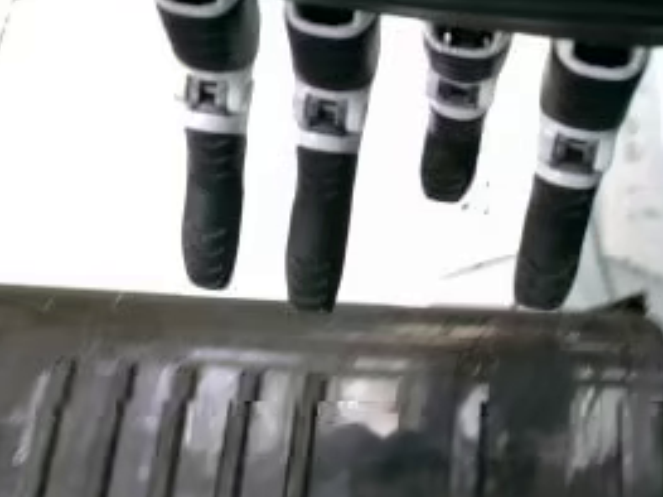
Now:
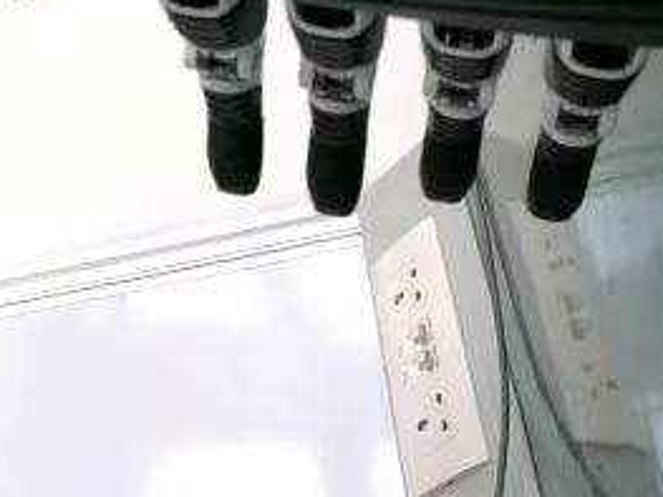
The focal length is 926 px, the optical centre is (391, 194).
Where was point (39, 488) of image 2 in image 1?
[94, 196]
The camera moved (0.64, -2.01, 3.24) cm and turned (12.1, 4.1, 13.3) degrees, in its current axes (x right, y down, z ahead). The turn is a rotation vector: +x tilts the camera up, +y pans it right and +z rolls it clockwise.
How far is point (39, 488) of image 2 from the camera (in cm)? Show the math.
In image 1: (94, 196)
Lens distortion: too large to triangulate
Depth ≈ 88.1 cm
